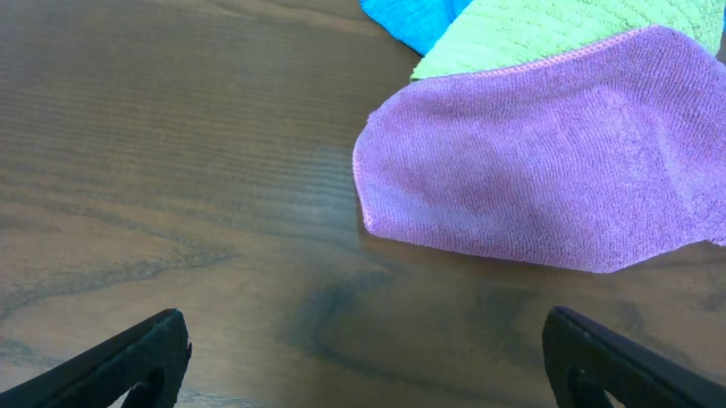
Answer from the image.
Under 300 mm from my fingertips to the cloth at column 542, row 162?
Yes
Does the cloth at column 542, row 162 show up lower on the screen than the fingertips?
No
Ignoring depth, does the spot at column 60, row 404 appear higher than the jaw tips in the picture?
No
